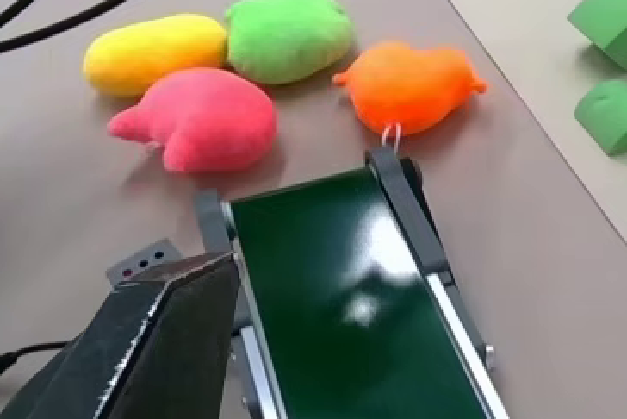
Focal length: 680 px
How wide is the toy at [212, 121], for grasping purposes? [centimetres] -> 11 centimetres
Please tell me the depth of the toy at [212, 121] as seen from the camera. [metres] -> 0.42 metres
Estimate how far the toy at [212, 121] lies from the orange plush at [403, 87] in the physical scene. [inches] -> 5 inches
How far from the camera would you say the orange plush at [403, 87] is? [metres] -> 0.45 metres
